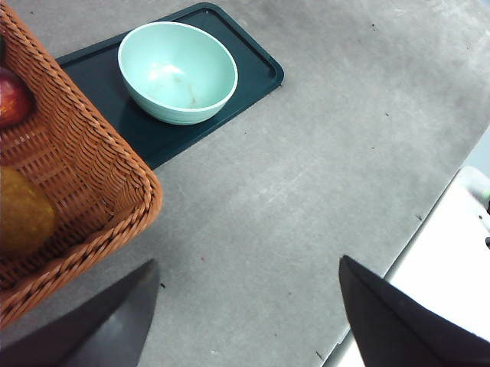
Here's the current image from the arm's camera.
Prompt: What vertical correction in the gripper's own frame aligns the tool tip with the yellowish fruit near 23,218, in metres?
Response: down: 0.042 metres

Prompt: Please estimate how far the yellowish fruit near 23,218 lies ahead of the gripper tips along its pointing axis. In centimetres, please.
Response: 12.5 centimetres

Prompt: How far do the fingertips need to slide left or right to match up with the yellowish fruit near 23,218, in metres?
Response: left: 0.167 metres

